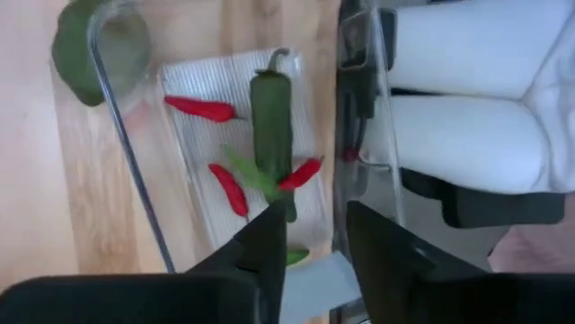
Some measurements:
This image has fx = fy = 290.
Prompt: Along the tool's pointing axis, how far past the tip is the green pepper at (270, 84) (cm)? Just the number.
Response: 13.8

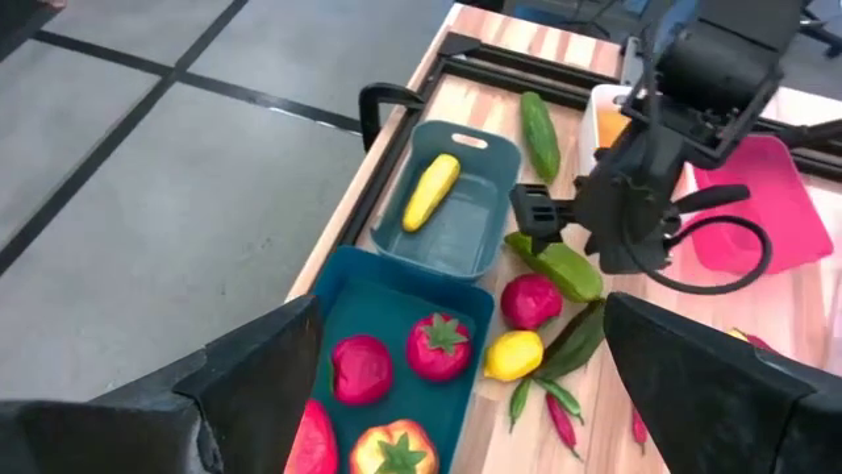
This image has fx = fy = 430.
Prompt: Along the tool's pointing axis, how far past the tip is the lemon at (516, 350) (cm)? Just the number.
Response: 28.2

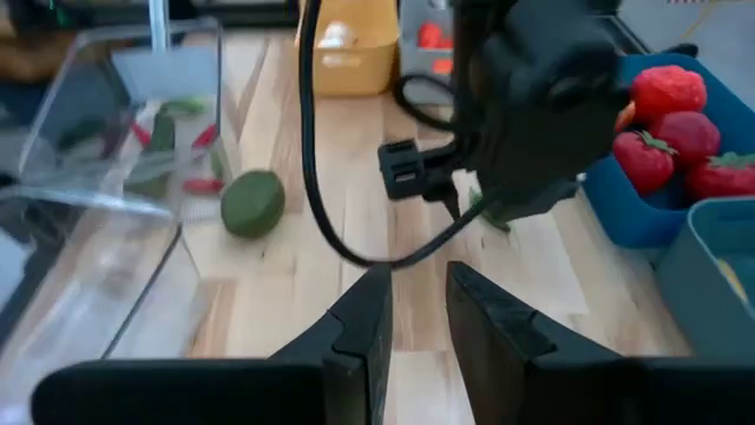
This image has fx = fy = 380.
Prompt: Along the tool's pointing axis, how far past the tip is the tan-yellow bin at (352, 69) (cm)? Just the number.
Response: 43.1

